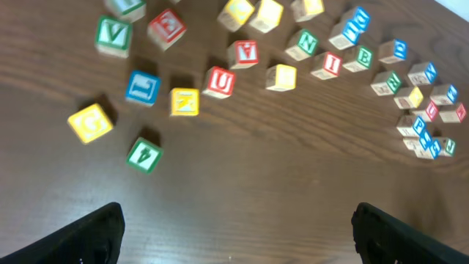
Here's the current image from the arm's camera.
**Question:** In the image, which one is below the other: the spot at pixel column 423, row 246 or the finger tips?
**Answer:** The spot at pixel column 423, row 246

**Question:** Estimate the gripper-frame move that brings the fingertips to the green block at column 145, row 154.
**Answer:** Left 3.9 in, then down 2.5 in, then forward 6.0 in

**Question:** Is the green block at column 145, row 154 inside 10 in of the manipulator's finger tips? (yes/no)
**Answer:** Yes

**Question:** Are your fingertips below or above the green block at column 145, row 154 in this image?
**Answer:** Below

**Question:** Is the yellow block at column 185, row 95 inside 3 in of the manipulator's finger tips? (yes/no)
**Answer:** No

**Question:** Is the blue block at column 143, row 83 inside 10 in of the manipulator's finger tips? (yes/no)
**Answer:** Yes

